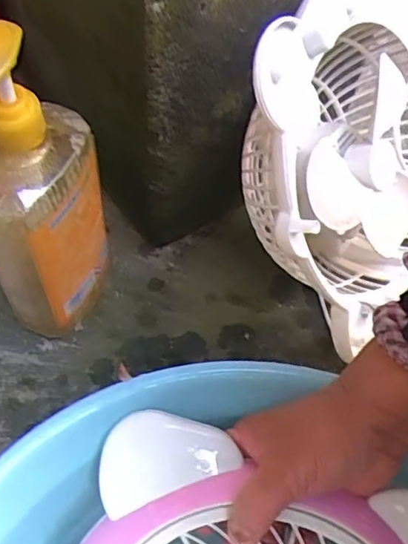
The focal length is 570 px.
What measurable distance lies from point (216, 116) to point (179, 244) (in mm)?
152

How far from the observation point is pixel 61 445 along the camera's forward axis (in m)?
0.336

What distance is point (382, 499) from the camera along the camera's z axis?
332 mm

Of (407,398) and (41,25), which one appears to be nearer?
(407,398)

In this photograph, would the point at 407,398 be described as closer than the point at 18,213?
Yes

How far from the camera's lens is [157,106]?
0.423 meters

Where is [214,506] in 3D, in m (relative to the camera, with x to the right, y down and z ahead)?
(0.006, 0.133, 0.318)

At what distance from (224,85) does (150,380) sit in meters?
0.236

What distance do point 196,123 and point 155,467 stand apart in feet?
0.868

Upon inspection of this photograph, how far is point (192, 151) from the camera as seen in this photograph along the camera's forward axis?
1.562 ft

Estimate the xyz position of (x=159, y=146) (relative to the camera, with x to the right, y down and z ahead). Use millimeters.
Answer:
(-36, -98, 454)

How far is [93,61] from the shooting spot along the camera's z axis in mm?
505

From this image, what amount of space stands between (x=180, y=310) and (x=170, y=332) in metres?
0.026

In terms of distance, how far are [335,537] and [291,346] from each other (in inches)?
8.89

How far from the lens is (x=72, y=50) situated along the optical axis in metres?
0.524

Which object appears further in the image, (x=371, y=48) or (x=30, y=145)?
(x=371, y=48)

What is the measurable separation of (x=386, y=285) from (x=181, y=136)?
223 millimetres

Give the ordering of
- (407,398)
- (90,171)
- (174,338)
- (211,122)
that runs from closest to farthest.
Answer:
(407,398)
(90,171)
(211,122)
(174,338)

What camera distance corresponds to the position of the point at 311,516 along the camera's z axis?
1.033ft

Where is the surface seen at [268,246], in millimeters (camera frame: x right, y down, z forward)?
(51, -20, 459)

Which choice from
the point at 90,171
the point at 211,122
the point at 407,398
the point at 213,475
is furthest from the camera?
the point at 211,122

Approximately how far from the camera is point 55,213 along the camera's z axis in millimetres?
391

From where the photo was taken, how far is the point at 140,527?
0.323m
